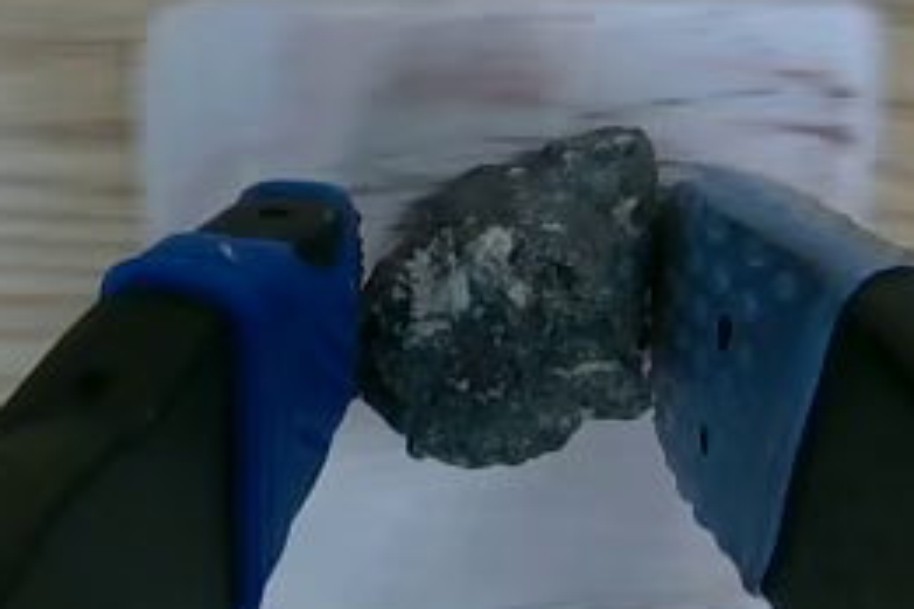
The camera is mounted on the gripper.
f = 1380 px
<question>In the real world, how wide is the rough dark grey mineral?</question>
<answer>Approximately 2.7 cm.</answer>
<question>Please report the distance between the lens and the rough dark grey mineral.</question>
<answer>Approximately 13.1 cm.</answer>
